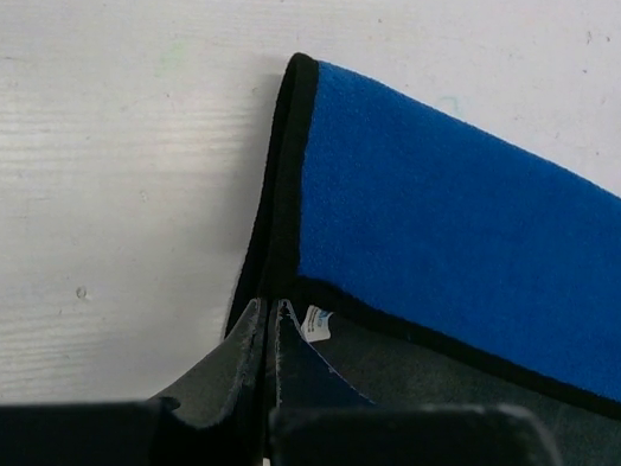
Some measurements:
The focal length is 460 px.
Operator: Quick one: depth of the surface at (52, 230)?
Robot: 18.1 cm
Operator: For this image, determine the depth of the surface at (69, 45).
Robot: 18.1 cm
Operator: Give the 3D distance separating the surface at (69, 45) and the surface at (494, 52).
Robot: 20.9 cm
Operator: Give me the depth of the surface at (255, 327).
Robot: 11.4 cm
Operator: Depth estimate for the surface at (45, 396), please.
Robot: 18.2 cm
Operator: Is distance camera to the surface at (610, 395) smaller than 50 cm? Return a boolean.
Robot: True
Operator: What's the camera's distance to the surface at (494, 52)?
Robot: 24.9 cm
